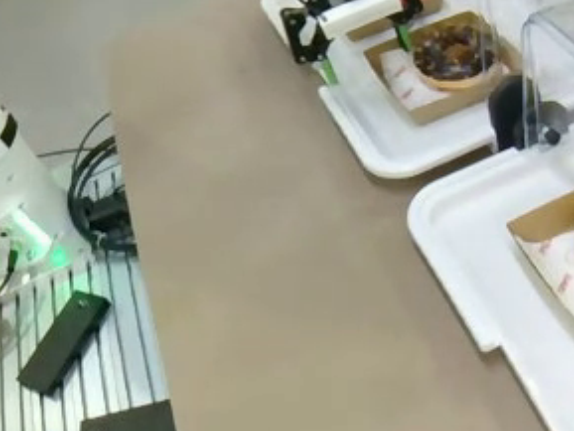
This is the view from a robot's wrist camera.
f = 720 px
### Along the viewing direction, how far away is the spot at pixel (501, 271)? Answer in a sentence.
The spot at pixel (501, 271) sits 588 millimetres from the camera.

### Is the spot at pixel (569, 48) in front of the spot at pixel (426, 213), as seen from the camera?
yes

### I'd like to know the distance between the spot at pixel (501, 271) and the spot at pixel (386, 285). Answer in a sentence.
In the real scene, the spot at pixel (501, 271) and the spot at pixel (386, 285) are separated by 102 millimetres, point to point.

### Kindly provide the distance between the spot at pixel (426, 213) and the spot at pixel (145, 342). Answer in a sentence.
The estimated distance from the spot at pixel (145, 342) to the spot at pixel (426, 213) is 398 millimetres.

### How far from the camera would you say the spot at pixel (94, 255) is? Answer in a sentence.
The distance between the lens and the spot at pixel (94, 255) is 984 millimetres.

